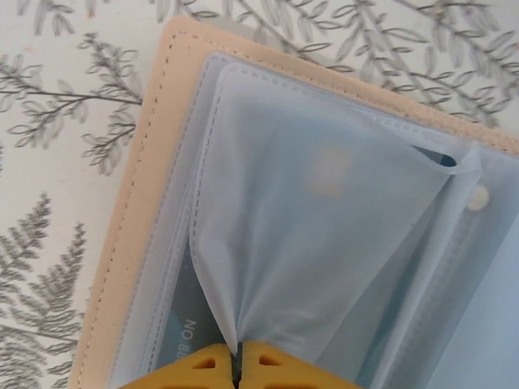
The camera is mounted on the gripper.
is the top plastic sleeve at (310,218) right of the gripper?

Yes.

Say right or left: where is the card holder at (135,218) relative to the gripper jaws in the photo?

Left.

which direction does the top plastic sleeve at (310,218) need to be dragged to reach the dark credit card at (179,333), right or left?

Left.

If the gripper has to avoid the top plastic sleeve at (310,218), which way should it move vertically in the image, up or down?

Down.

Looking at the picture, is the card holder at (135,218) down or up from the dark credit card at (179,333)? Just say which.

Up.

